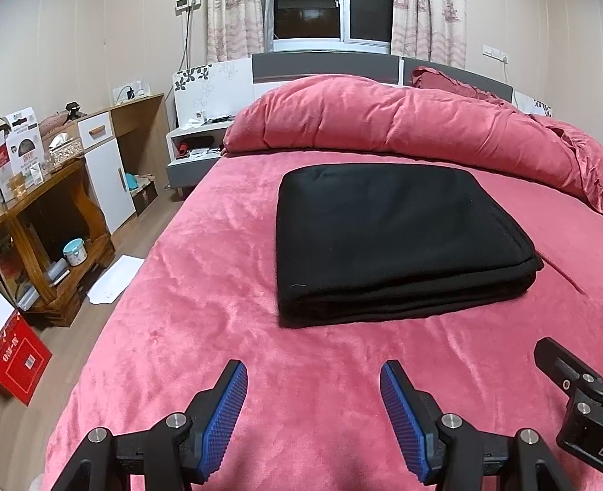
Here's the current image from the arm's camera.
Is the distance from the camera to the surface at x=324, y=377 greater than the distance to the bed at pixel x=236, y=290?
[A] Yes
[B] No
[B]
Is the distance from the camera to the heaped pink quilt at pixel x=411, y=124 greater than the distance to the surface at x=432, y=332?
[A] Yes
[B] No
[A]
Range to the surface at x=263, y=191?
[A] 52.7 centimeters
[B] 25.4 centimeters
[A]
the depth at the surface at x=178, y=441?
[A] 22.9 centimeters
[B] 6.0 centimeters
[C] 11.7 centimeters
[B]
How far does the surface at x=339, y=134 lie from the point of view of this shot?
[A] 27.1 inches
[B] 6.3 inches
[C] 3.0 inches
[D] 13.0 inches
[A]
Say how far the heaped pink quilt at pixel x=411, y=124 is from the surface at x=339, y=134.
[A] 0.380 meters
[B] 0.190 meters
[B]
